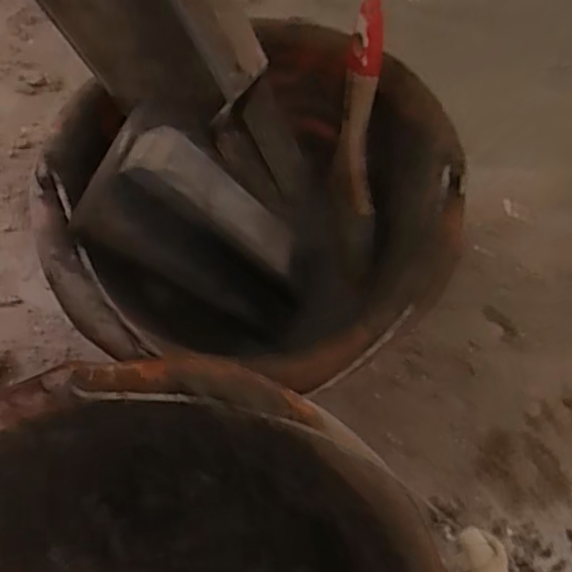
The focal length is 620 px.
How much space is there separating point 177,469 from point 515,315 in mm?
307

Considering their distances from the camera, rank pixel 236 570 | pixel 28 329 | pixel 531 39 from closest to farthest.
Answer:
1. pixel 236 570
2. pixel 28 329
3. pixel 531 39

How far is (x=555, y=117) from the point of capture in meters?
0.637

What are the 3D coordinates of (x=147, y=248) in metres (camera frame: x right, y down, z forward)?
(-0.076, -0.020, 0.336)

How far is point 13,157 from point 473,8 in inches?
19.33

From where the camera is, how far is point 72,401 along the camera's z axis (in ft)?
0.913

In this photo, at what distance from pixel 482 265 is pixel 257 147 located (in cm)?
21.9

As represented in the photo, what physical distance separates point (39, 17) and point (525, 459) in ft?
2.023

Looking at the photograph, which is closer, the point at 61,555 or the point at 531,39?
the point at 61,555

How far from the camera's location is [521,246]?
1.766ft

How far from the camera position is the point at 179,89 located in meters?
0.360

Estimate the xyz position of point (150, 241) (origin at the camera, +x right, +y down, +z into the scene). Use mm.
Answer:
(-74, -24, 333)

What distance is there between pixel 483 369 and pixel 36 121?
45.0 centimetres

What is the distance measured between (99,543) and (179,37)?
11.46 inches

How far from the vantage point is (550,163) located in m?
0.606

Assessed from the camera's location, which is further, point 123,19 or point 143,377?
point 123,19

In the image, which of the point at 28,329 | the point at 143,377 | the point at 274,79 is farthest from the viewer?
the point at 28,329

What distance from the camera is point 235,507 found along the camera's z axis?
364 millimetres

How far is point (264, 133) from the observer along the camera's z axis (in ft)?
1.430

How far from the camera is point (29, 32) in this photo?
0.640m

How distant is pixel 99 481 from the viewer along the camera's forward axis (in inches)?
13.86

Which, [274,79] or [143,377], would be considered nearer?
[143,377]

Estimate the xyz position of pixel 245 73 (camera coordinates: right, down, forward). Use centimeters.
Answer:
(-2.3, -11.8, 34.6)
